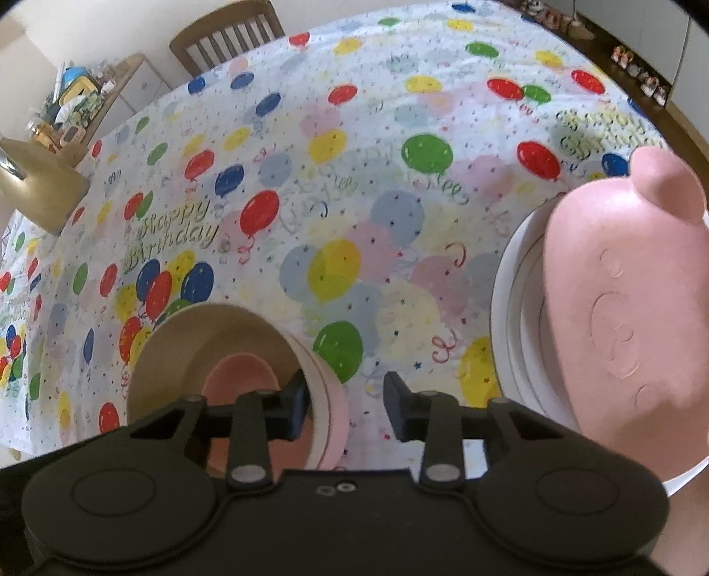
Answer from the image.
(1) How far from point (601,285) is point (590,418) (cm)? Round it. Answer in a sentence.
Solution: In the real scene, point (590,418) and point (601,285) are separated by 9 cm, point to point.
(2) Looking at this photo, what's the depth of point (149,101) (cm)? Round it. Answer in a sentence.
Solution: Point (149,101) lies at roughly 87 cm from the camera.
(3) So how far away from us is point (590,290) in this picture (cm)? Round it. Answer in a sentence.
Solution: The image puts point (590,290) at a depth of 17 cm.
(4) How far is point (272,136) to point (541,430) (cm)? Round it. Tell me briefly.
Solution: Straight-line distance, point (272,136) to point (541,430): 38 cm.
(5) Point (590,290) from point (266,146), distance (cm)? Round it. Answer in a sentence.
Solution: distance from point (590,290) to point (266,146) is roughly 34 cm
(6) How far into the scene is point (272,136), counting from the camera (cm)? Round it. Answer in a sentence.
Solution: The distance between the lens and point (272,136) is 34 cm.
